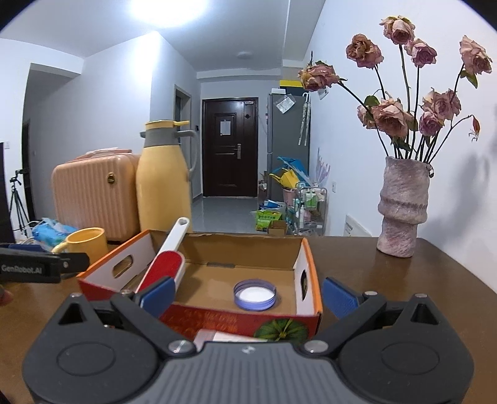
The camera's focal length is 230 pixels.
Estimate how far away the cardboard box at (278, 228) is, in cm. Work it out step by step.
True span ≈ 19.0 cm
Edges: (267, 228), (287, 228)
Apparent span = 287 - 267 = 20 px
Depth = focal length * true span / apparent span = 230 * 19.0 / 20 = 218.5 cm
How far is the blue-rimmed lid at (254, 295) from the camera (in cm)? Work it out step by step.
True span ≈ 6.8 cm
Edges: (234, 295), (276, 295)
Apparent span = 276 - 234 = 42 px
Depth = focal length * true span / apparent span = 230 * 6.8 / 42 = 37.2 cm
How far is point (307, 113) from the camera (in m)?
2.742
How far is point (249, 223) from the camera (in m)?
3.305
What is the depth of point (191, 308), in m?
0.231
